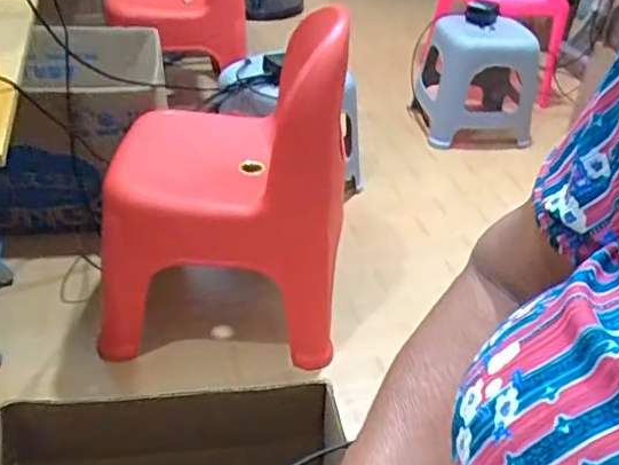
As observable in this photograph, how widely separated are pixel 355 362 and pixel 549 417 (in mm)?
975

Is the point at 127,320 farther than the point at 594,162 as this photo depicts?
Yes

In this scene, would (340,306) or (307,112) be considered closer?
(307,112)

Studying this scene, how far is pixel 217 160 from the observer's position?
3.944 ft

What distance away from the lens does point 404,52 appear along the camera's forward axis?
2.417 m

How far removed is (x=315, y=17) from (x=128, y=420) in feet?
2.123

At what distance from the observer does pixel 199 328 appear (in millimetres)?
1170

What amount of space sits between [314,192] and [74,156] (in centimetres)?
47.5

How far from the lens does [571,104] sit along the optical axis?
2050 millimetres

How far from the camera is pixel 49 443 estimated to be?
75.3cm

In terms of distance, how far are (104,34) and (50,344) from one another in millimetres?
618

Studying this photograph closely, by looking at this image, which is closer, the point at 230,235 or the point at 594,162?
the point at 594,162

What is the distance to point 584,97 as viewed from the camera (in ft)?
6.356

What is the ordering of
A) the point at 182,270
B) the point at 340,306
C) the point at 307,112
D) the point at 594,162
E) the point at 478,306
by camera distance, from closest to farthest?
the point at 594,162 < the point at 478,306 < the point at 307,112 < the point at 182,270 < the point at 340,306

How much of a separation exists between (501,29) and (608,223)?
5.946ft

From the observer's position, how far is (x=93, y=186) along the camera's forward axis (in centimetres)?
128.6

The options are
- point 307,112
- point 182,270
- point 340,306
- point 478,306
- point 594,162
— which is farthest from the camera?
point 340,306

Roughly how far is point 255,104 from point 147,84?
0.240 metres

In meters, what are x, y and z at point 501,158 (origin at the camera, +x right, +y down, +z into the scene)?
(0.527, -0.202, 1.789)

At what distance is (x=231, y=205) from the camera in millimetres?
974

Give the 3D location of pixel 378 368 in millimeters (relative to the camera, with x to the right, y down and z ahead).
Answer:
(124, 245, 1175)

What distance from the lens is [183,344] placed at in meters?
1.155

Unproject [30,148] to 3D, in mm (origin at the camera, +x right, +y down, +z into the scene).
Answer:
(-493, -149, 1160)
